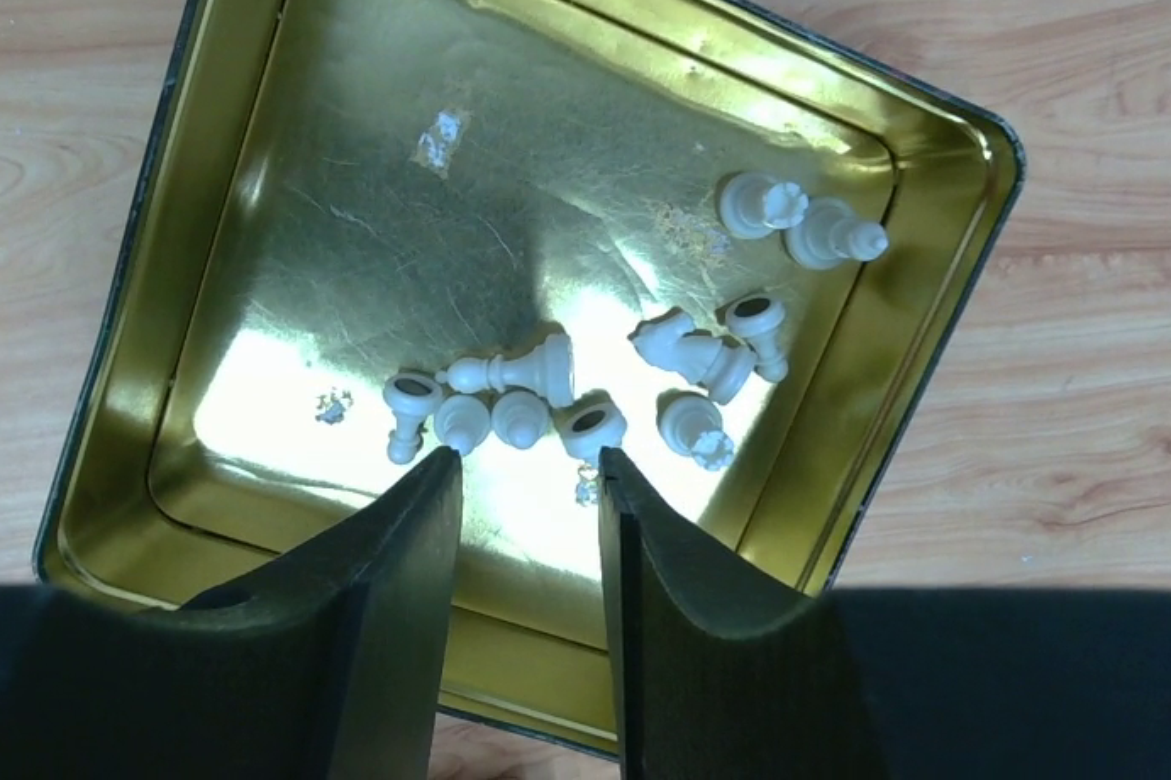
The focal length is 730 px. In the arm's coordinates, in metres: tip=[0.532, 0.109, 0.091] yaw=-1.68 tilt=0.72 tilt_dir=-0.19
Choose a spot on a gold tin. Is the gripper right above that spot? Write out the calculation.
Gold tin: pixel (355, 187)
Going straight down, the gripper lands at: (522, 411)
Gap right in the image ~ -0.043 m
Gap up in the image ~ 0.061 m
Image right, in the arm's axes = (cos(yaw), sin(yaw)) = (cos(-1.68), sin(-1.68)) = (-0.109, -0.994)
Image up, in the arm's axes = (-sin(yaw), cos(yaw)) = (0.994, -0.109)
Move = gap right * image right + gap up * image up = -0.043 * (-0.109, -0.994) + 0.061 * (0.994, -0.109) = (0.065, 0.036) m
New position = tip + move = (0.532, 0.109) + (0.065, 0.036) = (0.597, 0.145) m
Length of the move = sqrt(0.065**2 + 0.036**2) = 0.074 m
Lined up (within 0.02 m)? 0.074 >= 0.02, so no
